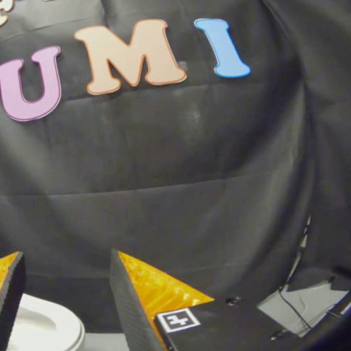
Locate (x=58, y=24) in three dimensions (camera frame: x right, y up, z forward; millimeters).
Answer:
(-360, 651, 633)

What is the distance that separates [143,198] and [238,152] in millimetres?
364

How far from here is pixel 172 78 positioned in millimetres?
719

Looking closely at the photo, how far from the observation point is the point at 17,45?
62.6 centimetres

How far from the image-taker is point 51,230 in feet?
2.32

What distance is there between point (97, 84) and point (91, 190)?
0.40 metres

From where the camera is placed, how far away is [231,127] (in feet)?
2.55

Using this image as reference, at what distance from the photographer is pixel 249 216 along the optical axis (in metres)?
0.81

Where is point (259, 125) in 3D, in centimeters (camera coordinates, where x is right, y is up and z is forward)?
(31.4, 18.6, 80.0)

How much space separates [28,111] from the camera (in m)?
0.67

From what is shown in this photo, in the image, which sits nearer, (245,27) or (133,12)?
(133,12)

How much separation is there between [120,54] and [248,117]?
49.2 centimetres

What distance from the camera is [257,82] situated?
78.8 centimetres

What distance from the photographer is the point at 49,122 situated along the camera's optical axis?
684 millimetres

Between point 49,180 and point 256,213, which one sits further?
point 256,213

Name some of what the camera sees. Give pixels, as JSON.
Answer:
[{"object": "small white toilet", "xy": [47, 346]}, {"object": "pale flat panel", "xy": [303, 303]}]

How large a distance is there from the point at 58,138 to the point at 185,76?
49.3 cm
